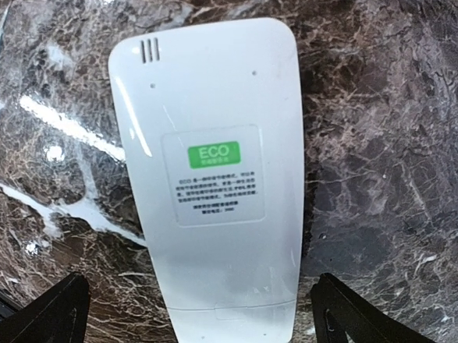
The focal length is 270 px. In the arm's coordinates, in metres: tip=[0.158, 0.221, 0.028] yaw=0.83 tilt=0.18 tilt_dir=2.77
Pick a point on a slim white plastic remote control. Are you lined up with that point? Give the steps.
Slim white plastic remote control: at (212, 171)
Where the gripper would land: (201, 292)
Error right in the image: about 0.003 m
Error up in the image: about 0.050 m
Image right, in the arm's axes = (cos(yaw), sin(yaw)) = (cos(0.83), sin(0.83)) = (0.675, 0.738)
Image up, in the arm's axes = (-sin(yaw), cos(yaw)) = (-0.738, 0.675)
Move = error right * image right + error up * image up = 0.003 * (0.675, 0.738) + 0.050 * (-0.738, 0.675) = (-0.035, 0.036) m
Target = tip + move = (0.158, 0.221) + (-0.035, 0.036) = (0.123, 0.257) m
Distance to move = sqrt((-0.035)^2 + 0.036^2) = 0.050 m
Lined up (within 0.02 m)? 0.050 >= 0.02, so no
